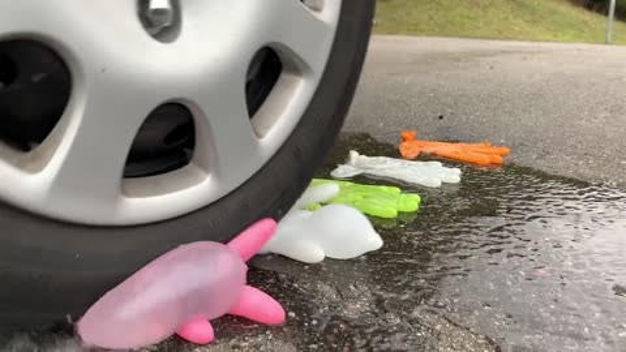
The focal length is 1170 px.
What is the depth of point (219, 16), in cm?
112.2
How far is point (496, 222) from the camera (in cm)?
135.7
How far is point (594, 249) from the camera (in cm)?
128.0
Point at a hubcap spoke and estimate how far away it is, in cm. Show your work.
Position in the image: (95, 147)
Opposite edges: (67, 209), (127, 84)
Size in the image = sqrt((127 - 67)^2 + (209 - 84)^2) = 139 px
Physical size ≈ 12.5 cm
Depth = focal length * physical size / size in the image = 1170 * 12.5 / 139 = 105.2 cm
